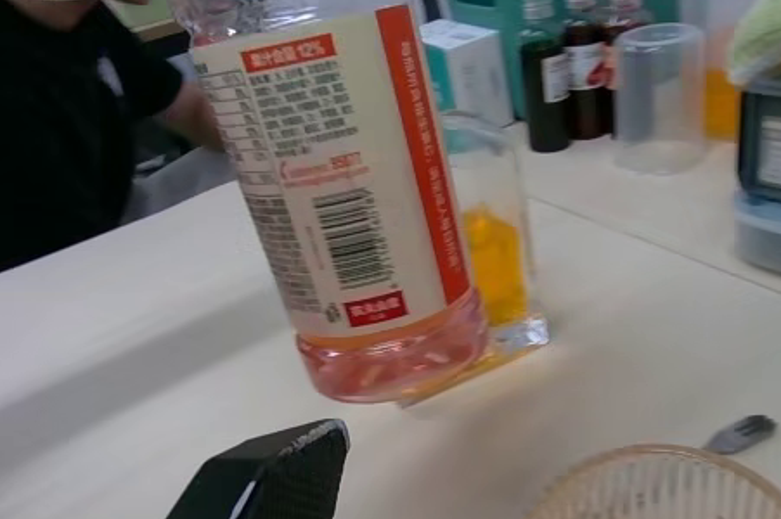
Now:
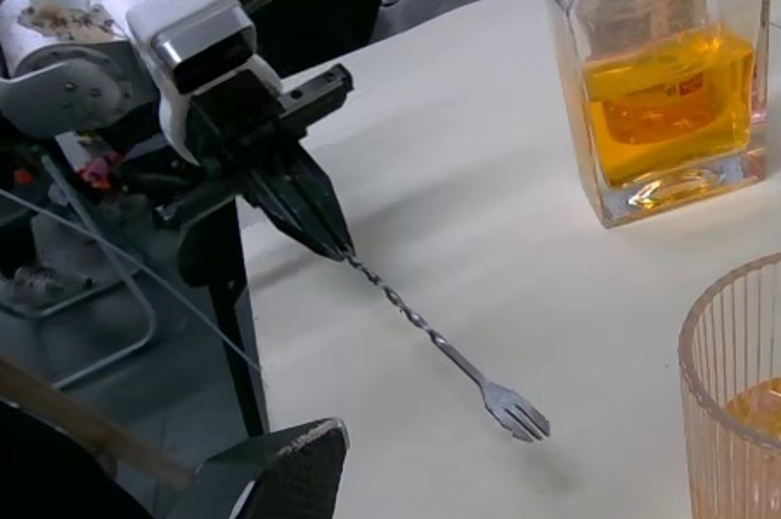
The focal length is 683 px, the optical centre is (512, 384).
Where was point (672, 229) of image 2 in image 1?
[468, 401]
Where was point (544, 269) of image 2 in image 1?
hidden
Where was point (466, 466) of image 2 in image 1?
out of view
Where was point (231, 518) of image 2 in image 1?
on the gripper
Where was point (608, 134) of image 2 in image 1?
hidden
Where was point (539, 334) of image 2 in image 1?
out of view
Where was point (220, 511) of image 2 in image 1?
on the gripper
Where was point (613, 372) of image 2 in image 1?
out of view
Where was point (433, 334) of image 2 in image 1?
out of view
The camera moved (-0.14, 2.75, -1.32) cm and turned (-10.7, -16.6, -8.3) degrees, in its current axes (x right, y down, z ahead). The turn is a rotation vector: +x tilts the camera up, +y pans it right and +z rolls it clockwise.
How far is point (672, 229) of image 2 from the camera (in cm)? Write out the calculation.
In image 1: (468, 401)
Lens distortion: small
Corrected for the turn = (468, 401) rotated by (10.7, 16.6, 8.3) degrees = (677, 279)
Disparity in y = 279 - 229 = 50 px
Pixels from centre = 279 - 384 = -105 px
Depth = (focal length · move down - pixels from centre · move ahead) / disparity = (683 · 2.75 - (-105) · (-1.32)) / 50 = (1878.25 - 138.6) / 50 = 1739.65 / 50 = 34.8 cm
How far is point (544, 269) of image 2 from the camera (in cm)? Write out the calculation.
In image 1: hidden, so can't triangulate
Estimated depth ≈ 34.7 cm
